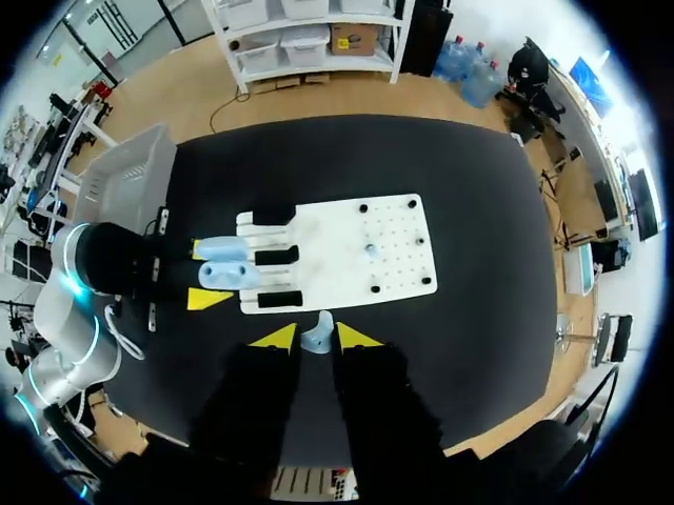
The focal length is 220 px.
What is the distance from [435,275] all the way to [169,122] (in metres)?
2.144

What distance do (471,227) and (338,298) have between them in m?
0.255

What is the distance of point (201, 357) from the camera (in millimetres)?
299

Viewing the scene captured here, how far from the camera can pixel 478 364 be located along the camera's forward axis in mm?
273

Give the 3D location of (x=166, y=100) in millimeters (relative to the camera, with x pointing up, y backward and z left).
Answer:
(1438, -1430, 1552)

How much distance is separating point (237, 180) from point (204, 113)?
1.555 meters

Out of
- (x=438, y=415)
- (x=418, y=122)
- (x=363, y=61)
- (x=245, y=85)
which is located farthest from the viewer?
(x=245, y=85)

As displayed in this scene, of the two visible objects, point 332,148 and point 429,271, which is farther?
point 332,148

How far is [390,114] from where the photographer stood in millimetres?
1249

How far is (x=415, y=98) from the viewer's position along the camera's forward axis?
50.02 inches

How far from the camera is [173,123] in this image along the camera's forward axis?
134.7 centimetres

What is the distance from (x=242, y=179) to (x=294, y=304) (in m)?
0.231

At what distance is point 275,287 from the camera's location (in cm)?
31.4

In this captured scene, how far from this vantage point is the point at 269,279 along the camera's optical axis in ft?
1.039

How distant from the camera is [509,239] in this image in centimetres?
31.3

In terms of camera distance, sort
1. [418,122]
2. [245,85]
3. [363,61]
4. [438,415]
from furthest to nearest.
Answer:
[245,85] → [363,61] → [418,122] → [438,415]

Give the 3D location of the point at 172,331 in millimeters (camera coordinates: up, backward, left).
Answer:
(-155, -308, 271)

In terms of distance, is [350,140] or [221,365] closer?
[221,365]

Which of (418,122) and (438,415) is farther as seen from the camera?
(418,122)

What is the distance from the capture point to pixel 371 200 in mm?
335

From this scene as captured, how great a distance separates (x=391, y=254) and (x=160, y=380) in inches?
19.42

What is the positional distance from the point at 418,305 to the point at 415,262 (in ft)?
0.214

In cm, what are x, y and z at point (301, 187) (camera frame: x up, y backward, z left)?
(9.3, -35.0, 3.6)
